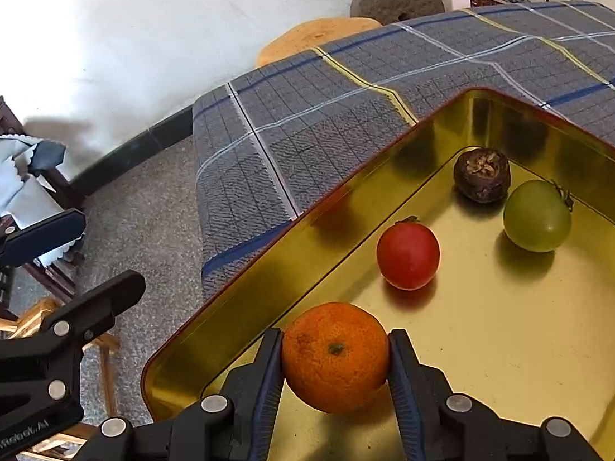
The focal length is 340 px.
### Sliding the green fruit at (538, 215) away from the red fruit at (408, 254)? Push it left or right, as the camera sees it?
right

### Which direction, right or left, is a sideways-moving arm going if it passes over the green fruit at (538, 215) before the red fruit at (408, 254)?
left

